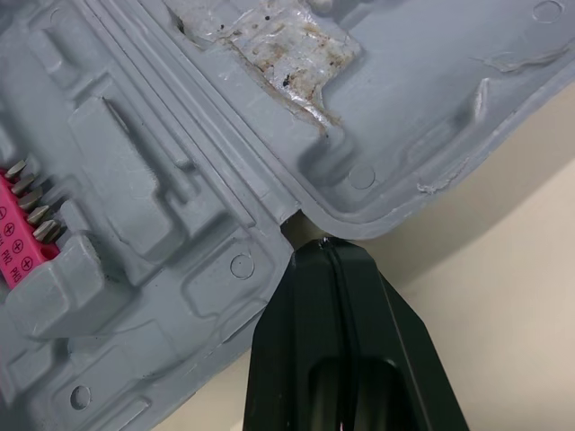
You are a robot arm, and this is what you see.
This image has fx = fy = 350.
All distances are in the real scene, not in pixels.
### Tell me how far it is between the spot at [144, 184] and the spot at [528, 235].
From the spot at [144, 184] to the spot at [528, 235] it is 4.6 inches.

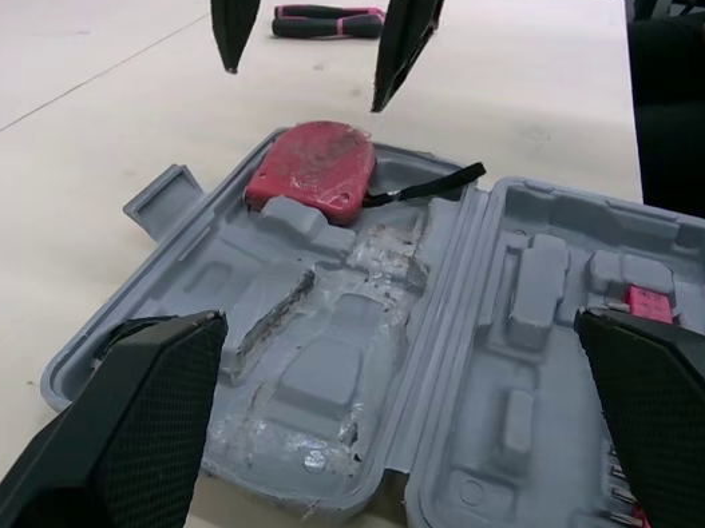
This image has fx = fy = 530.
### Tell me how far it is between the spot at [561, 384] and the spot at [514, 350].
From the spot at [561, 384] to the spot at [514, 350] it is 0.8 inches.

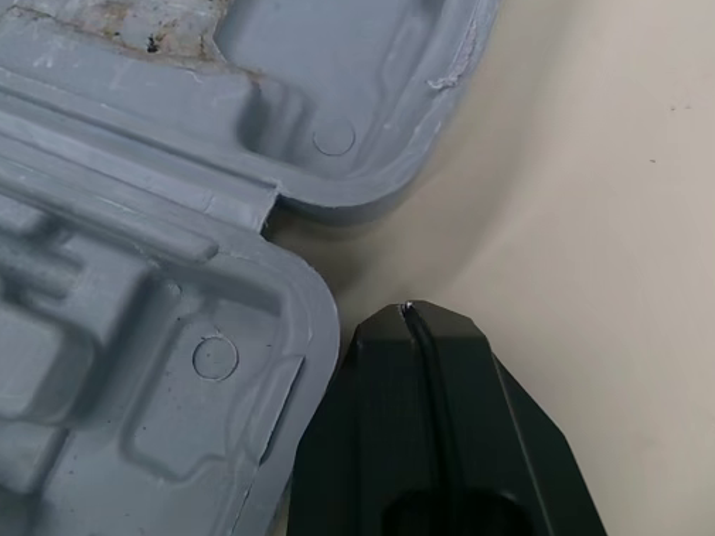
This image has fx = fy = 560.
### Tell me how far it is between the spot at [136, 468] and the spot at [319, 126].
From the spot at [136, 468] to the spot at [319, 126] it is 2.9 inches.

